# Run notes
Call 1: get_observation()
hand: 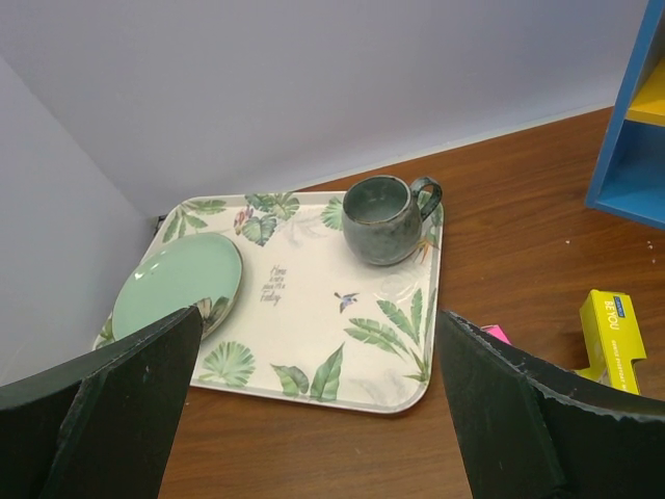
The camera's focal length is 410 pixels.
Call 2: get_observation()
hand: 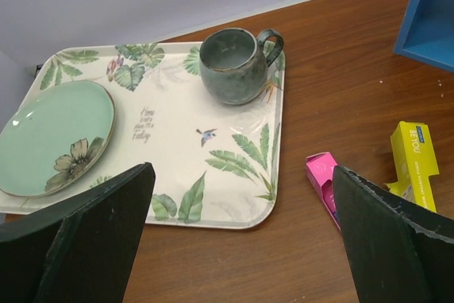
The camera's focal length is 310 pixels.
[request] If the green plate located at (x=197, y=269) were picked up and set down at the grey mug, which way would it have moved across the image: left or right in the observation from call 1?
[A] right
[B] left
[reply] [A] right
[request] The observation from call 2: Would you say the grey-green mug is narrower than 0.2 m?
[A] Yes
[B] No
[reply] [A] Yes
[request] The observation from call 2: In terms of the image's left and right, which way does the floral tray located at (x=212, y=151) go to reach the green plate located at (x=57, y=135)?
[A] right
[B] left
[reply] [B] left
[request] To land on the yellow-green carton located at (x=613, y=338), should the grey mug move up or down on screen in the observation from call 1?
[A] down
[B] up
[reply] [A] down
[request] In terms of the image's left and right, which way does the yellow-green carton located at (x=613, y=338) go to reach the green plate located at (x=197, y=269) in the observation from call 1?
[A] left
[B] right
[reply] [A] left
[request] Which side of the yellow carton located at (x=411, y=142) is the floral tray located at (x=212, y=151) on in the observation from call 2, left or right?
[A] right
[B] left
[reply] [B] left
